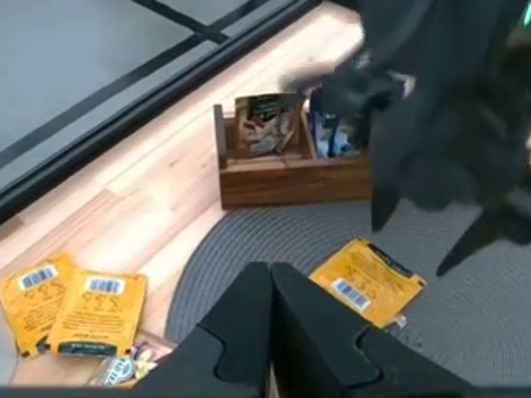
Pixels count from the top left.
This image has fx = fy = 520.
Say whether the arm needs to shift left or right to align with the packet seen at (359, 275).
Right.
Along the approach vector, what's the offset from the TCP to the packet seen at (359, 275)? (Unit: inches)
10.4 in.
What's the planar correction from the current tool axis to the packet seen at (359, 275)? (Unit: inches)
3.7 in to the right, 5.5 in down.
